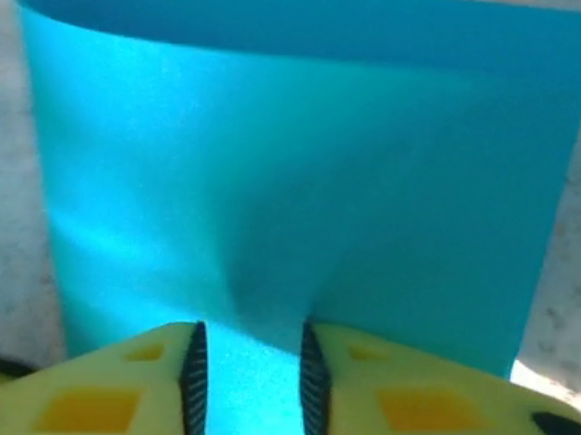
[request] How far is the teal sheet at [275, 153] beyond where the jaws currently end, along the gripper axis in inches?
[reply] 0.5 inches
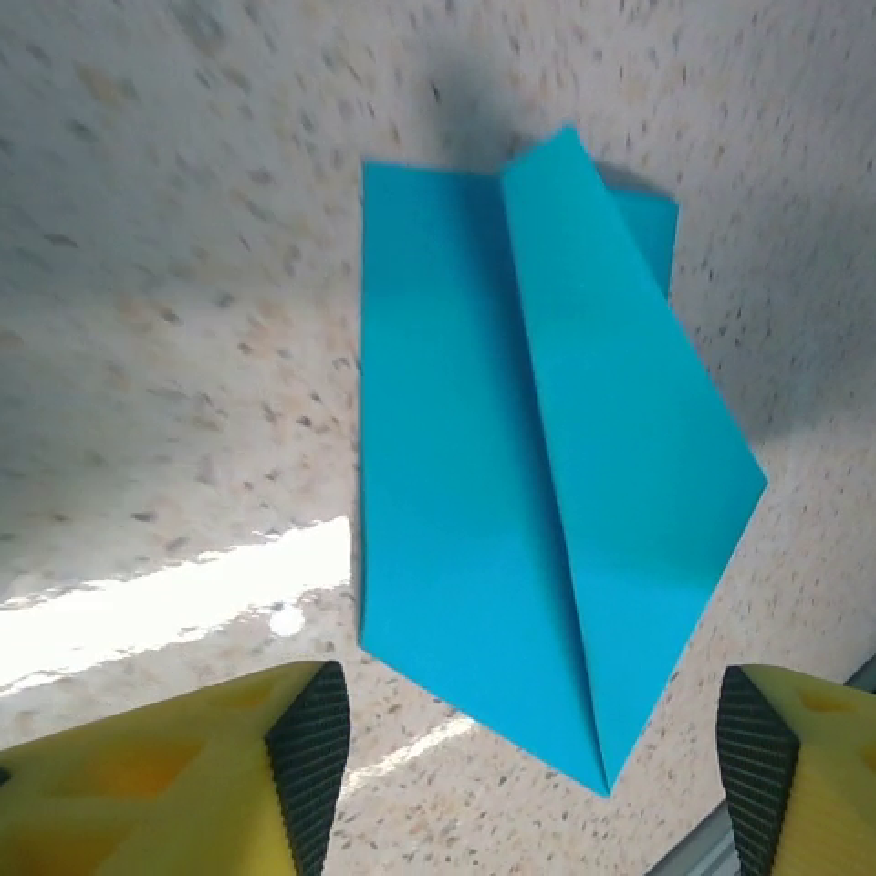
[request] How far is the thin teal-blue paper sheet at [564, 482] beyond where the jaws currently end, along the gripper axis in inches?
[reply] 3.0 inches
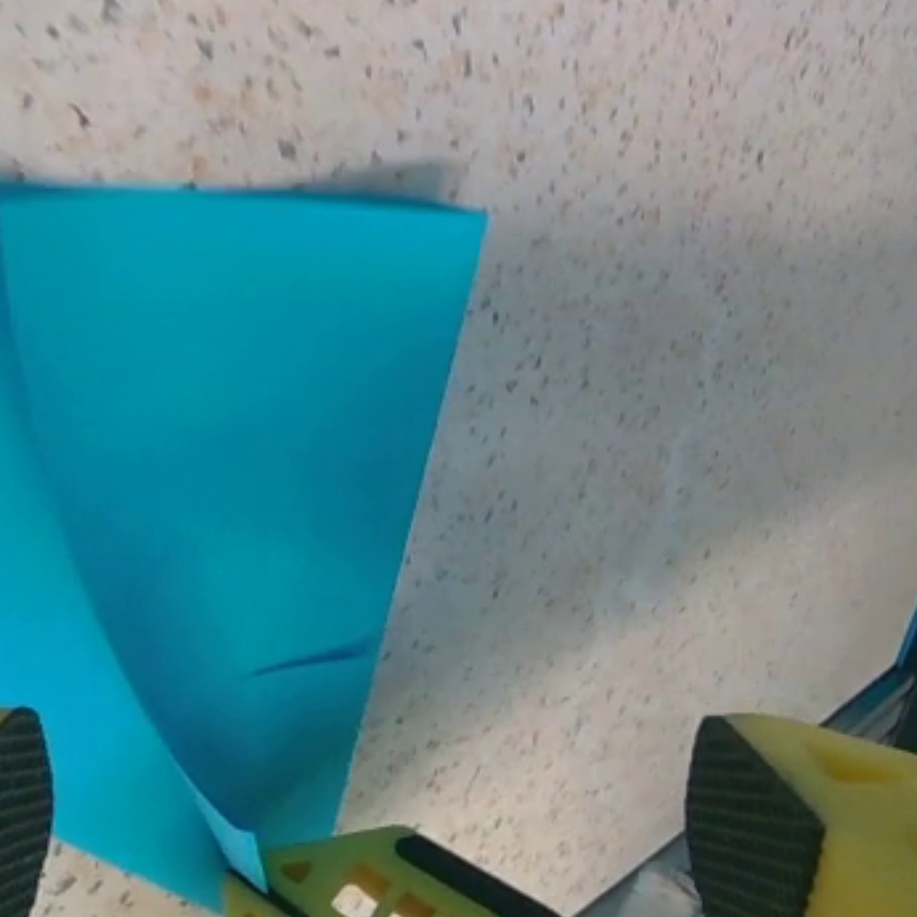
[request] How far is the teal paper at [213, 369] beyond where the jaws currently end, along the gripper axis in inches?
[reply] 3.5 inches
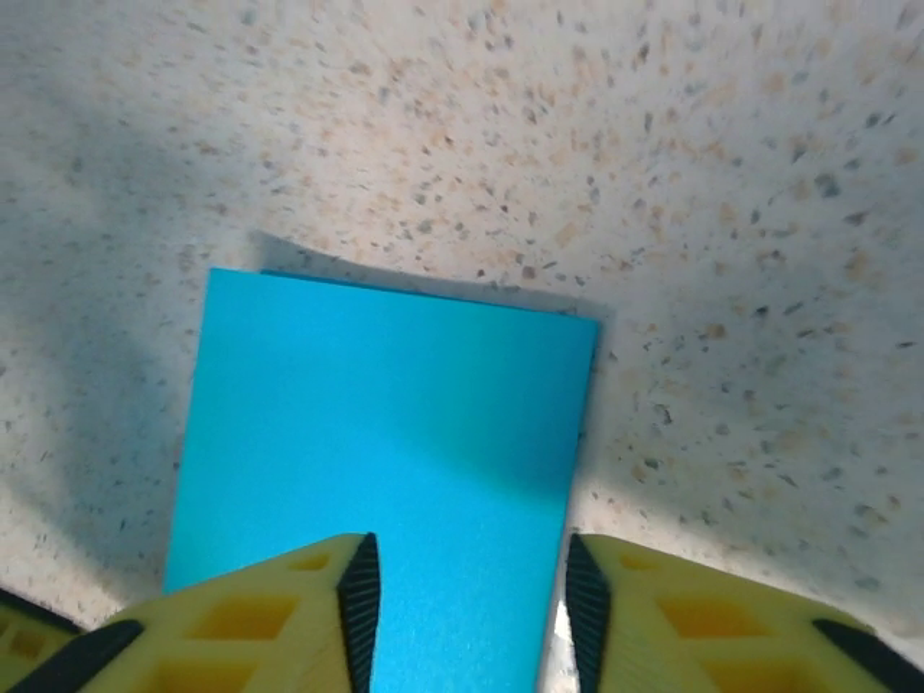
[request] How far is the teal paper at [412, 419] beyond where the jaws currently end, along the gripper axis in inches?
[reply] 1.8 inches
